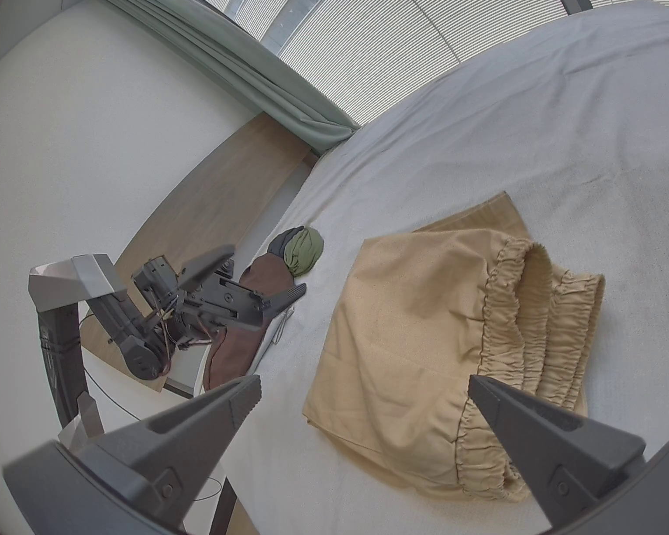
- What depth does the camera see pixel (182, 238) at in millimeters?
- 873mm
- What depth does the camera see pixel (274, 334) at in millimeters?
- 444mm
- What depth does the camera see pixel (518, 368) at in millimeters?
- 107mm
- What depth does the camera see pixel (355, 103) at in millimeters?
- 1088mm
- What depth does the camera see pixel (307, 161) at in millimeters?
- 1340mm
